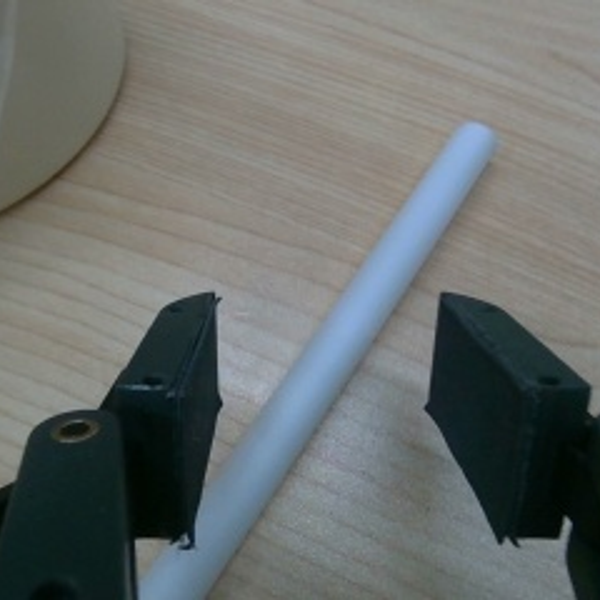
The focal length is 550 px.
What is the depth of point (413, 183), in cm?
15.6
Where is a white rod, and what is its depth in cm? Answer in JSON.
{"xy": [183, 568], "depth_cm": 10.9}
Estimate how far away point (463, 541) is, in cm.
11.7
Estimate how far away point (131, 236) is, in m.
0.15
